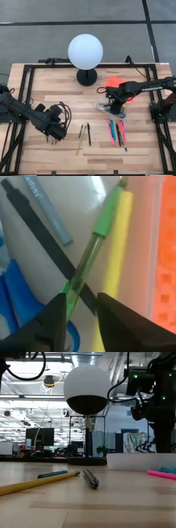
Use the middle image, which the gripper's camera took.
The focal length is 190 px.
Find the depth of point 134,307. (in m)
0.136 m
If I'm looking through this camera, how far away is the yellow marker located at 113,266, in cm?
13.2 cm
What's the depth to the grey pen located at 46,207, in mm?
136 mm
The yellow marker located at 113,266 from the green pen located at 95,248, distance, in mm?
17 mm
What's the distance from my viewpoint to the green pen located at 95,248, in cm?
13.3 cm
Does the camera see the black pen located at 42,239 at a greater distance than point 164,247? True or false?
false
